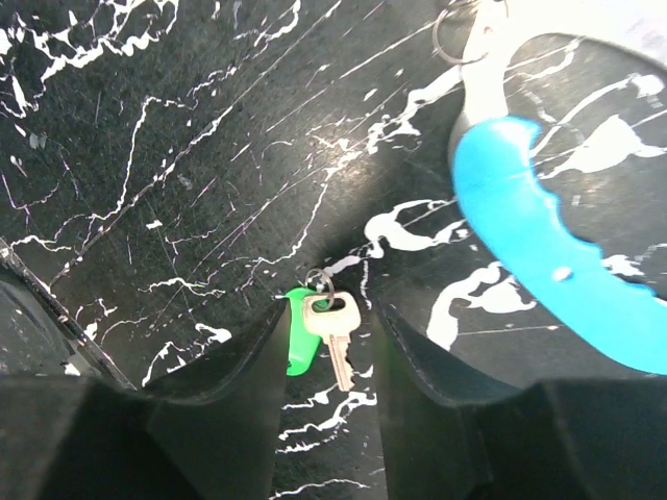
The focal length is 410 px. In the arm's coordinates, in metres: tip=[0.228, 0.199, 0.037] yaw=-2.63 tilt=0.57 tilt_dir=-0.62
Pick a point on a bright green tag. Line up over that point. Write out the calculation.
Bright green tag: at (300, 339)
Where the gripper would land: (346, 281)
Offset right in the image ≈ -0.020 m
Offset up in the image ≈ -0.030 m
Image right, in the arm's axes = (cos(yaw), sin(yaw)) = (cos(-2.63), sin(-2.63)) = (-0.872, -0.490)
Image up, in the arm's axes = (-sin(yaw), cos(yaw)) = (0.490, -0.872)
Move = offset right × image right + offset up × image up = -0.020 × (-0.872, -0.490) + (-0.030) × (0.490, -0.872) = (0.003, 0.036) m
New position = tip + move = (0.228, 0.199) + (0.003, 0.036) = (0.231, 0.235) m
Distance to move = √(0.003² + 0.036²) = 0.036 m
Already lined up (within 0.02 m)? 0.036 ≥ 0.02, so no
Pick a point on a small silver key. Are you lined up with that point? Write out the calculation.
Small silver key: at (336, 328)
Where the gripper would land: (346, 281)
Offset right in the image ≈ -0.004 m
Offset up in the image ≈ -0.023 m
Image right, in the arm's axes = (cos(yaw), sin(yaw)) = (cos(-2.63), sin(-2.63)) = (-0.872, -0.490)
Image up, in the arm's axes = (-sin(yaw), cos(yaw)) = (0.490, -0.872)
Move = offset right × image right + offset up × image up = -0.004 × (-0.872, -0.490) + (-0.023) × (0.490, -0.872) = (-0.008, 0.022) m
New position = tip + move = (0.228, 0.199) + (-0.008, 0.022) = (0.220, 0.221) m
Distance to move = √((-0.008)² + 0.022²) = 0.023 m
Lined up (within 0.02 m)? 0.023 ≥ 0.02, so no
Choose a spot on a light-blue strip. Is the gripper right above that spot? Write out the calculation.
Light-blue strip: at (542, 260)
Where the gripper would land: (346, 281)
Offset right in the image ≈ 0.072 m
Offset up in the image ≈ 0.018 m
Image right, in the arm's axes = (cos(yaw), sin(yaw)) = (cos(-2.63), sin(-2.63)) = (-0.872, -0.490)
Image up, in the arm's axes = (-sin(yaw), cos(yaw)) = (0.490, -0.872)
Move = offset right × image right + offset up × image up = 0.072 × (-0.872, -0.490) + 0.018 × (0.490, -0.872) = (-0.054, -0.051) m
New position = tip + move = (0.228, 0.199) + (-0.054, -0.051) = (0.174, 0.148) m
Distance to move = √((-0.054)² + (-0.051)²) = 0.074 m
Lined up (within 0.02 m)? 0.074 ≥ 0.02, so no
